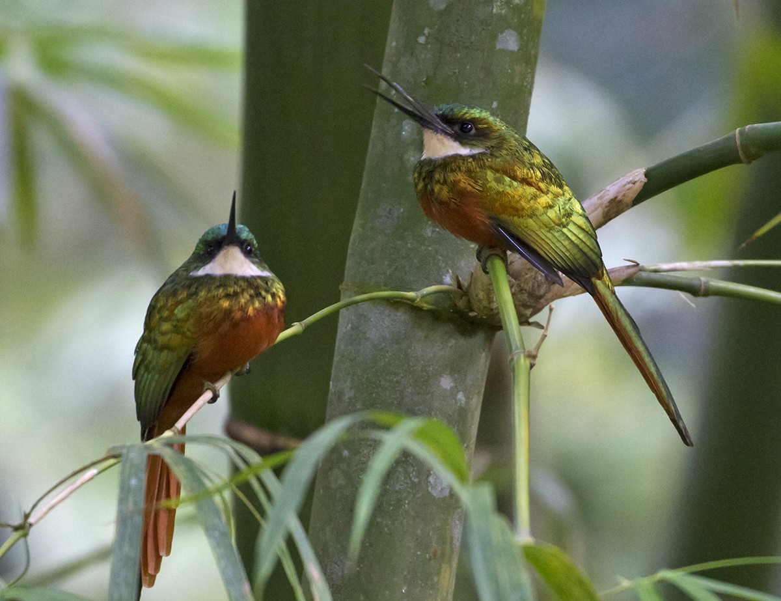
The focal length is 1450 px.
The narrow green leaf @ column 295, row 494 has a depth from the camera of 66.9 cm.
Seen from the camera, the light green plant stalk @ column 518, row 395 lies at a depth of 74.9 cm.
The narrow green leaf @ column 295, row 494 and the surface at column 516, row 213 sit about 39.9 cm from each other.
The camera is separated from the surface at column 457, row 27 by 102.6 cm.
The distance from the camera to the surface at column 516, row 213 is 101.3 cm.
